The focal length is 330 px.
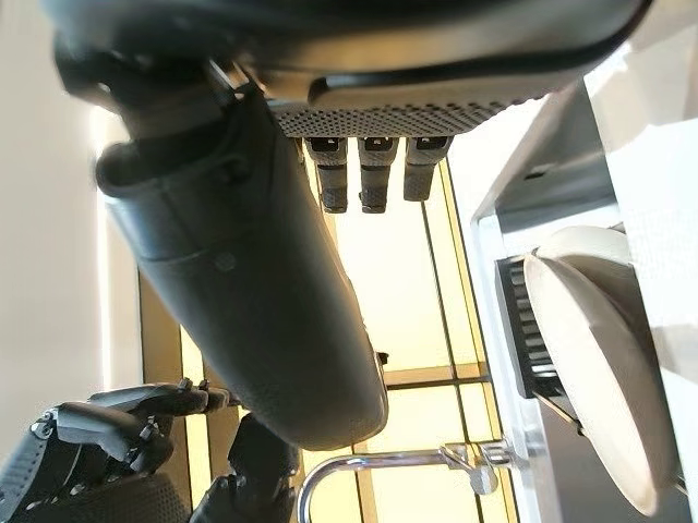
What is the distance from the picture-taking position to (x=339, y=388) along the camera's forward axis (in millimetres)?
74

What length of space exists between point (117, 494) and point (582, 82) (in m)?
0.333

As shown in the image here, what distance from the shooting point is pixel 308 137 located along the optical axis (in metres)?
0.112

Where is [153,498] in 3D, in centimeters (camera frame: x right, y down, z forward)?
(-9.7, 11.4, 16.3)

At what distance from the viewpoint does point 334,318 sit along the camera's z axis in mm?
67

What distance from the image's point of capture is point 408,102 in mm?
64

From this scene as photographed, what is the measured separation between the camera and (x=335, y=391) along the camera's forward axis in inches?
2.90

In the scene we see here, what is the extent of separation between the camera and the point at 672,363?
15.2 centimetres

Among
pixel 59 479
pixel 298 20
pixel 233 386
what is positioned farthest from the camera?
pixel 59 479

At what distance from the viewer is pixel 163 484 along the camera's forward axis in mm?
172

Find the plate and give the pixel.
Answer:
(594, 372)

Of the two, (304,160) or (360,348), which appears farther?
(304,160)

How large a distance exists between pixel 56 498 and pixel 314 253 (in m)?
0.259

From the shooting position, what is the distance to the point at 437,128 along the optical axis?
0.279 feet

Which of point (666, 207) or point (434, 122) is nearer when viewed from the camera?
point (434, 122)

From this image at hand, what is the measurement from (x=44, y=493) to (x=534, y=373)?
53.9cm

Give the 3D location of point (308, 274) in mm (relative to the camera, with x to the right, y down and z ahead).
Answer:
(-7, 1, 61)
